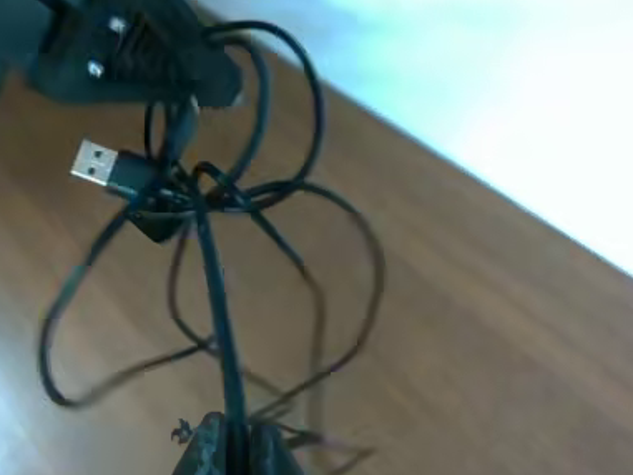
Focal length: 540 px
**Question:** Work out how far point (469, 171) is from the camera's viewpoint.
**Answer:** Approximately 70.3 cm.

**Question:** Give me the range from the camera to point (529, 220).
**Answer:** Approximately 66.2 cm.

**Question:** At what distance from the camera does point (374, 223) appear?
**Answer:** Approximately 66.5 cm.

